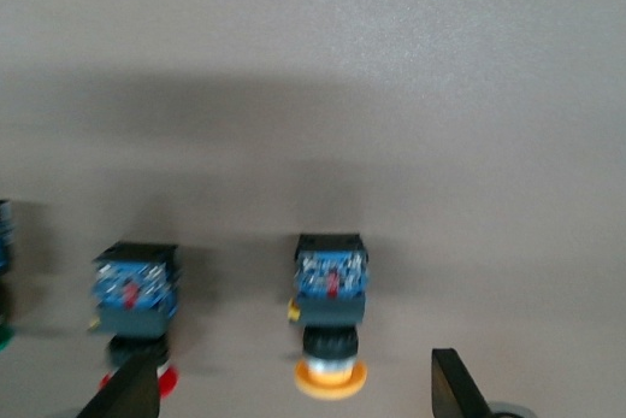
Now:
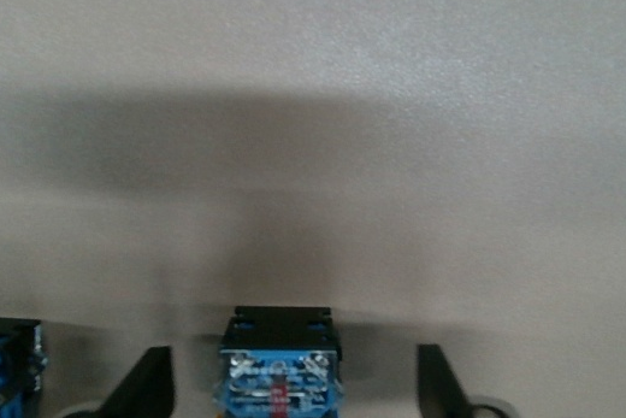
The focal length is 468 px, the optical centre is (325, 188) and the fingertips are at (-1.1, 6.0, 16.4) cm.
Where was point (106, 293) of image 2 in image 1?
[218, 227]
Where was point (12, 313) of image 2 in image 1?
[160, 241]
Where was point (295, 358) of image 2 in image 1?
[341, 259]
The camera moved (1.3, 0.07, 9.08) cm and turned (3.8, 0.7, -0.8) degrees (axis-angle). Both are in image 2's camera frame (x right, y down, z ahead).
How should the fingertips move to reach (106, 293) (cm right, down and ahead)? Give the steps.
Match in image 1: (218, 227)
Lens distortion: small
With the camera's turn undone = (218, 227) rotated by (-3.8, -0.7, 0.8) degrees = (210, 257)
Disparity in x = 210 - 106 = 104 px
Pixels from centre = 210 - 325 = -115 px
Depth = (focal length * move right - pixels from centre * move ahead) / disparity = (468 * 1.3 - (-115) * 9.08) / 104 = (608.4 - (-1044.2)) / 104 = 1652.6 / 104 = 15.9 cm
Right of the camera = (x - centre x) * depth / focal length = (106 - 325) * 15.9 / 468 = -7.4 cm
Down from the camera = (y - centre y) * depth / focal length = (293 - 188) * 15.9 / 468 = 3.6 cm
Offset = (right, down, depth) - fingertips = (-7.4, 3.6, 15.9) - (-1.1, 6.0, 16.4) = (-6.3, -2.4, -0.5) cm
If I closed now, would that point be between the fingertips? no
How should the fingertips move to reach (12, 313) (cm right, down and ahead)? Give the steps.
Match in image 1: (160, 241)
Lens distortion: small
With the camera's turn undone = (160, 241) rotated by (-3.8, -0.7, 0.8) degrees = (151, 271)
Disparity in x = 151 - 12 = 139 px
Pixels from centre = 151 - 325 = -174 px
Depth = (focal length * move right - pixels from centre * move ahead) / disparity = (468 * 1.3 - (-174) * 9.08) / 139 = (608.4 - (-1579.92)) / 139 = 2188.32 / 139 = 15.7 cm
Right of the camera ≈ -10.6 cm
Down from the camera ≈ 4.3 cm
Offset = (right, down, depth) - fingertips = (-10.6, 4.3, 15.7) - (-1.1, 6.0, 16.4) = (-9.5, -1.7, -0.7) cm
If I closed now, would that point be between the fingertips? no
